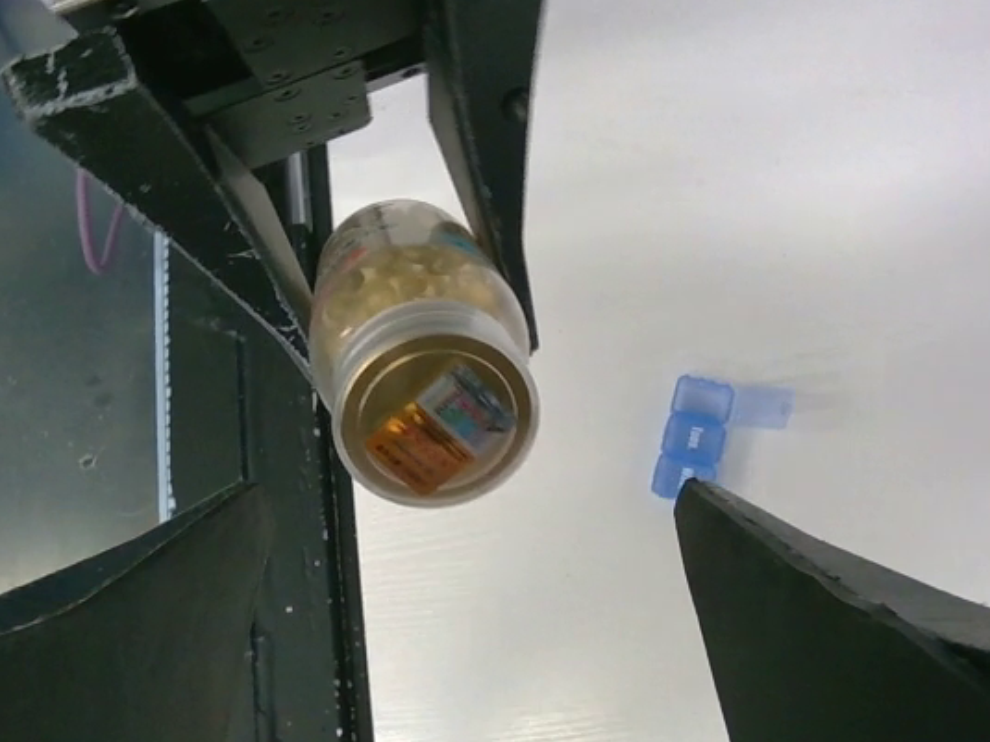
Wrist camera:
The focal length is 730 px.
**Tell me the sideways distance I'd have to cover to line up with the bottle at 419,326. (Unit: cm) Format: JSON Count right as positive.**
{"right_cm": -1.0}

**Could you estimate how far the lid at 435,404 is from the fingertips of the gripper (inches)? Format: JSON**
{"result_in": 0.9}

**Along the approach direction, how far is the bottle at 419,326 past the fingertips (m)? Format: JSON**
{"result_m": 0.019}

